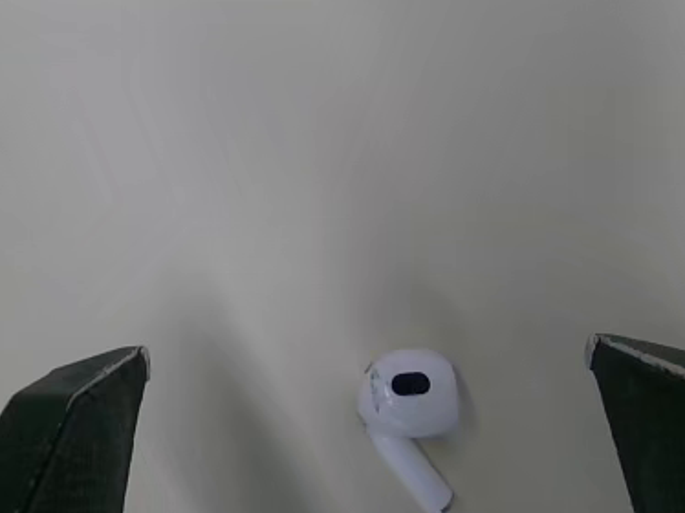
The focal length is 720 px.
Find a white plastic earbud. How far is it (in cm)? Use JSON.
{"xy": [411, 383], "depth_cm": 13.1}
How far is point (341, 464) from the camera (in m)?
0.135
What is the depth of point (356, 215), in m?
0.128
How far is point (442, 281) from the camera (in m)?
0.128
